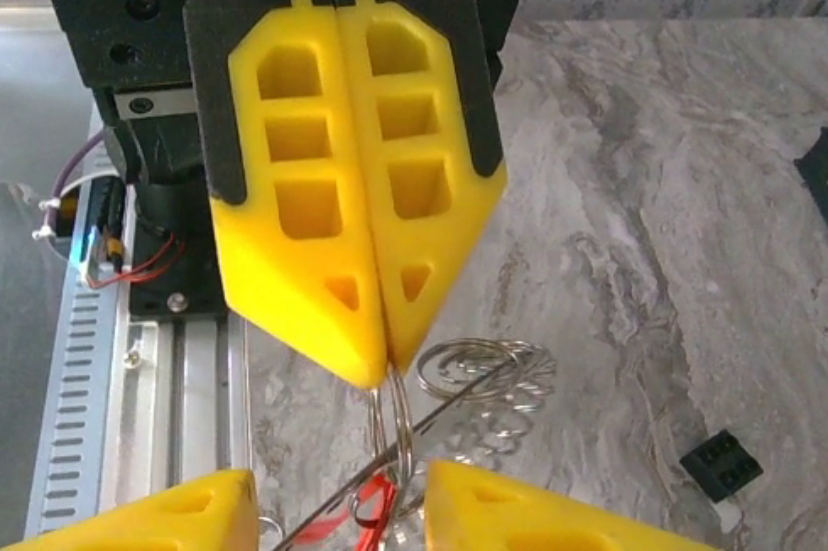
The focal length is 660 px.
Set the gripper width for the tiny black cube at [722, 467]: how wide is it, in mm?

35 millimetres

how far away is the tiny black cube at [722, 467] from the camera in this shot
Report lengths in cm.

40.5 centimetres

